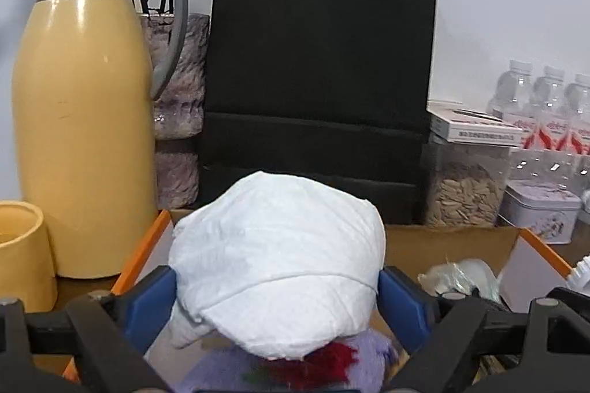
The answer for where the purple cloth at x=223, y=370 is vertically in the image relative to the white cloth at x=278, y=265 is down.
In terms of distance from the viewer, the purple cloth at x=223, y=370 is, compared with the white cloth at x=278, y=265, farther.
